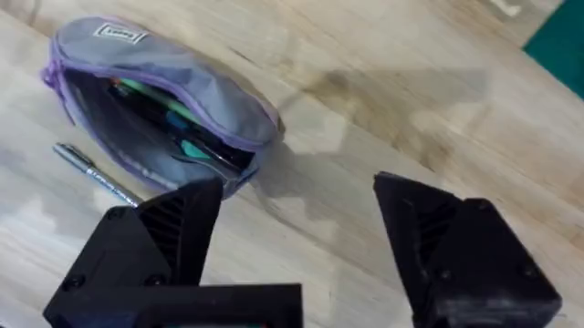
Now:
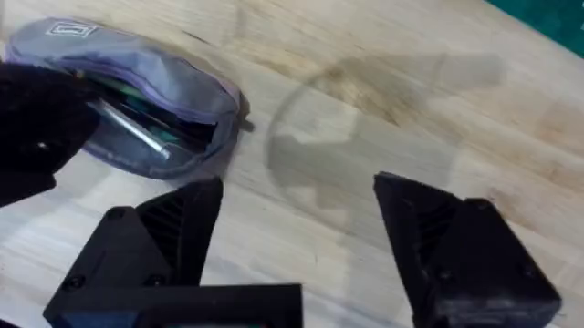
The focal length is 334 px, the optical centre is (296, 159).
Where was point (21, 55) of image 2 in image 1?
[68, 57]
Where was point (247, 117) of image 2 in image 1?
[283, 143]
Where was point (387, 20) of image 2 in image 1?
[438, 67]
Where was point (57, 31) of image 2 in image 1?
[105, 33]
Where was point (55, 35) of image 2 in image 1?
[103, 38]
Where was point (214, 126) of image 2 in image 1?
[254, 153]
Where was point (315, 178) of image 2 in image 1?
[342, 212]
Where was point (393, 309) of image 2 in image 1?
out of view
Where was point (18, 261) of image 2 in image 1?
[17, 259]
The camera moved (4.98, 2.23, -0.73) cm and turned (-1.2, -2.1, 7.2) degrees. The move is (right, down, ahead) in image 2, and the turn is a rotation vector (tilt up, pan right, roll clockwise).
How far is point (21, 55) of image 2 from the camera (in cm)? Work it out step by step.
In image 1: (68, 57)
Lens distortion: small
Corrected for the turn = (68, 57) rotated by (1.2, 2.1, -7.2) degrees = (73, 80)
Parallax in x = 73 - 21 = 52 px
Pixels from centre = 73 - 296 = -223 px
Depth = (focal length * move right - pixels from centre * move ahead) / parallax = (334 * 4.98 - (-223) * (-0.73)) / 52 = (1663.32 - 162.79) / 52 = 1500.53 / 52 = 28.9 cm
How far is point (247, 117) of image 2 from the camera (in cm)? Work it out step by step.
In image 1: (283, 143)
Lens distortion: small
Corrected for the turn = (283, 143) rotated by (1.2, 2.1, -7.2) degrees = (293, 137)
Parallax in x = 293 - 247 = 46 px
Pixels from centre = 293 - 296 = -3 px
Depth = (focal length * move right - pixels from centre * move ahead) / parallax = (334 * 4.98 - (-3) * (-0.73)) / 46 = (1663.32 - 2.19) / 46 = 1661.13 / 46 = 36.1 cm
